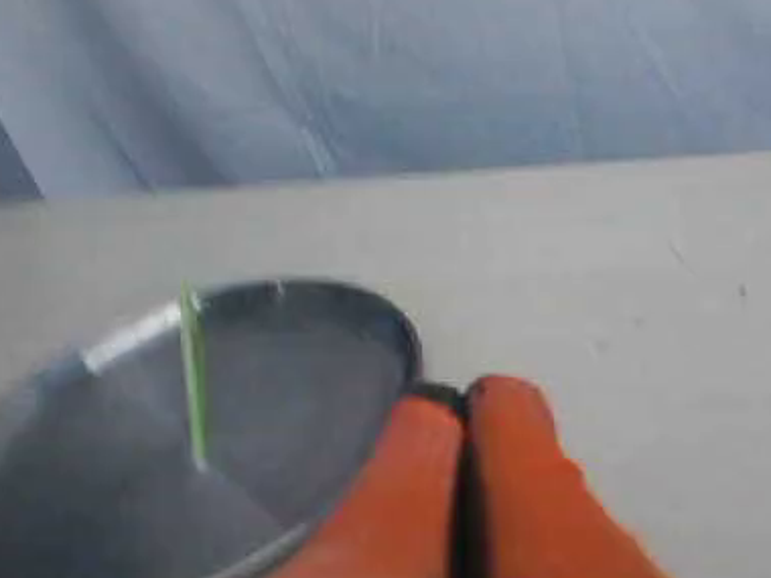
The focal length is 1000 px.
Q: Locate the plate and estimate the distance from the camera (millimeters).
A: (69, 497), 497 mm
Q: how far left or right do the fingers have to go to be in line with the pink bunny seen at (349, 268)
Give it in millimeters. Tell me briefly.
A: I can't see the pink bunny here.
